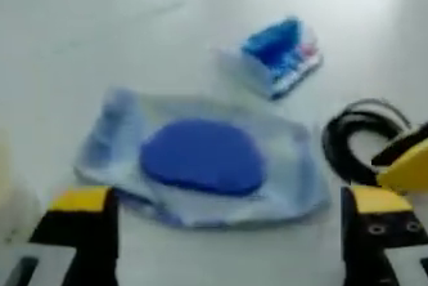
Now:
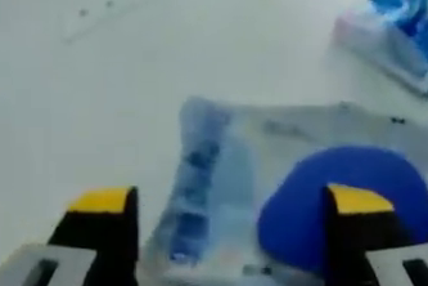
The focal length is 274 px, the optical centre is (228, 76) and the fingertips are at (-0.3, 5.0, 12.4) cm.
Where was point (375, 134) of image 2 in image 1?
[223, 115]
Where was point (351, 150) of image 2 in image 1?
[202, 122]
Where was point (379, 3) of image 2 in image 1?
[250, 39]
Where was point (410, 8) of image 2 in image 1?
[267, 41]
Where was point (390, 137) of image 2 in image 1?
[234, 117]
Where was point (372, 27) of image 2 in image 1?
[236, 55]
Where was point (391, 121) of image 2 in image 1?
[235, 109]
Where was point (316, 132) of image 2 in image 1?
[185, 111]
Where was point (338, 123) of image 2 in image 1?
[198, 107]
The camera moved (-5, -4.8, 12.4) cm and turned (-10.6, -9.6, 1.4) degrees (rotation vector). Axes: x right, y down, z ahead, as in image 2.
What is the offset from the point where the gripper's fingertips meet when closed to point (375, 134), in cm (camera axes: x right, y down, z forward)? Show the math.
In image 1: (223, 115)
Lens distortion: too large to triangulate
Depth ≈ 15.1 cm
Right of the camera ≈ 9.2 cm
Down from the camera ≈ 3.6 cm
Offset = (right, down, depth) − fingertips = (9.2, 3.6, 15.1) − (-0.3, 5.0, 12.4) = (9.5, -1.4, 2.7) cm
Would closing now pinch that exact spot? no
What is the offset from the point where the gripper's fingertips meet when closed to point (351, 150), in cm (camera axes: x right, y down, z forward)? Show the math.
In image 1: (202, 122)
Lens distortion: too large to triangulate
Depth ≈ 14.1 cm
Right of the camera ≈ 7.0 cm
Down from the camera ≈ 4.2 cm
Offset = (right, down, depth) − fingertips = (7.0, 4.2, 14.1) − (-0.3, 5.0, 12.4) = (7.3, -0.8, 1.7) cm
Would closing now pinch that exact spot? no
